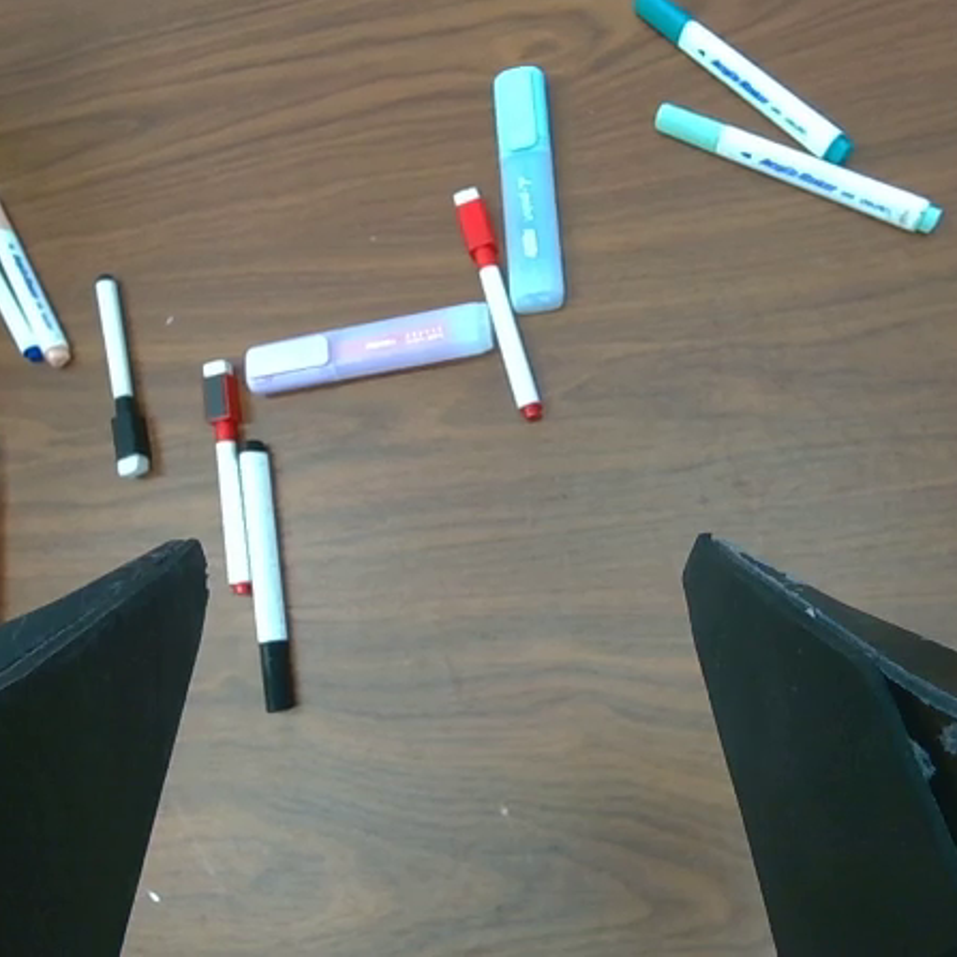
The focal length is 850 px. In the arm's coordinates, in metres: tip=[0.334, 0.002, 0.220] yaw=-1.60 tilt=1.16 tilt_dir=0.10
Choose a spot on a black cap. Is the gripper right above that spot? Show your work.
Black cap: pixel (275, 656)
Going straight down, the gripper lands at: (594, 630)
Offset right in the image ~ -0.138 m
Offset up in the image ~ -0.010 m
Image right, in the arm's axes = (cos(yaw), sin(yaw)) = (cos(-1.60), sin(-1.60)) = (-0.029, -1.000)
Image up, in the arm's axes = (-sin(yaw), cos(yaw)) = (1.000, -0.029)
Move = offset right * image right + offset up * image up = -0.138 * (-0.029, -1.000) + (-0.010) * (1.000, -0.029) = (-0.006, 0.138) m
Goal = tip + move = (0.334, 0.002) + (-0.006, 0.138) = (0.328, 0.140) m
Distance to move = sqrt((-0.006)**2 + 0.138**2) = 0.138 m
Lined up (within 0.02 m)? 0.138 >= 0.02, so no
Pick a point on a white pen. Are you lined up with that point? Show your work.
White pen: pixel (9, 249)
Going straight down, the gripper lands at: (594, 630)
Offset right in the image ~ -0.305 m
Offset up in the image ~ 0.206 m
Image right, in the arm's axes = (cos(yaw), sin(yaw)) = (cos(-1.60), sin(-1.60)) = (-0.029, -1.000)
Image up, in the arm's axes = (-sin(yaw), cos(yaw)) = (1.000, -0.029)
Move = offset right * image right + offset up * image up = -0.305 * (-0.029, -1.000) + 0.206 * (1.000, -0.029) = (0.215, 0.299) m
Goal = tip + move = (0.334, 0.002) + (0.215, 0.299) = (0.549, 0.301) m
Distance to move = sqrt(0.215**2 + 0.299**2) = 0.368 m
Lined up (within 0.02 m)? 0.368 >= 0.02, so no
